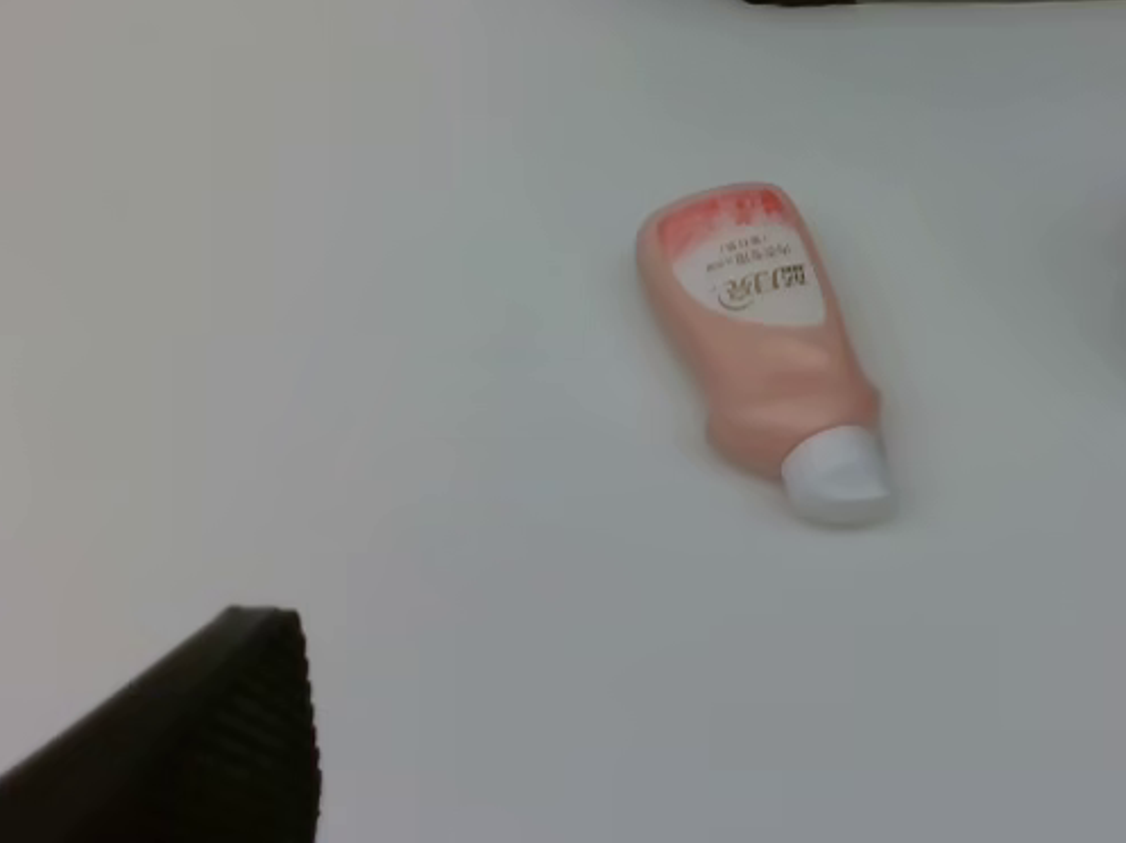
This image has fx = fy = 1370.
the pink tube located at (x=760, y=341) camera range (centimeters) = 40.0
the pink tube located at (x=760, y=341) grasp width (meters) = 0.048
